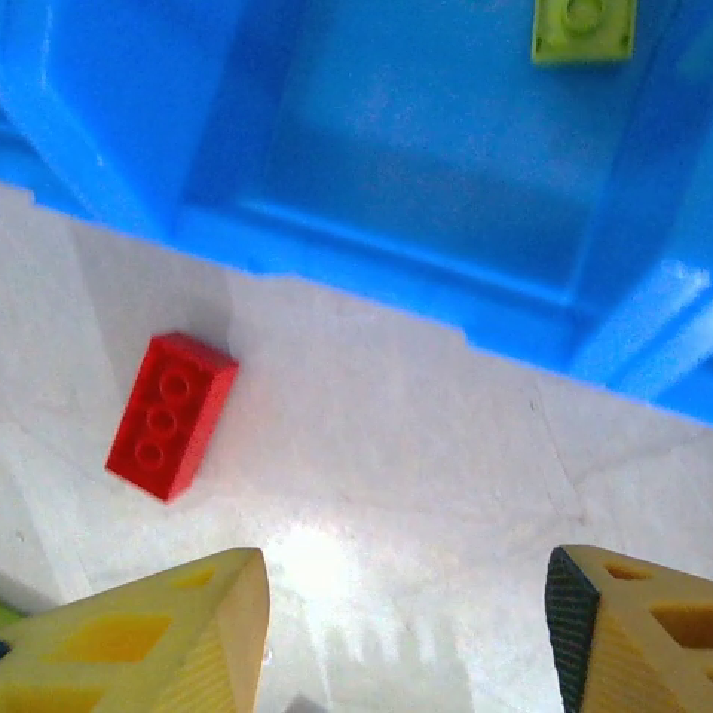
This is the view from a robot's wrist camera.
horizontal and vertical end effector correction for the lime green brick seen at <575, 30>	right: 0.06 m, up: 0.09 m
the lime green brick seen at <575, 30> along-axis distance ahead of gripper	0.15 m
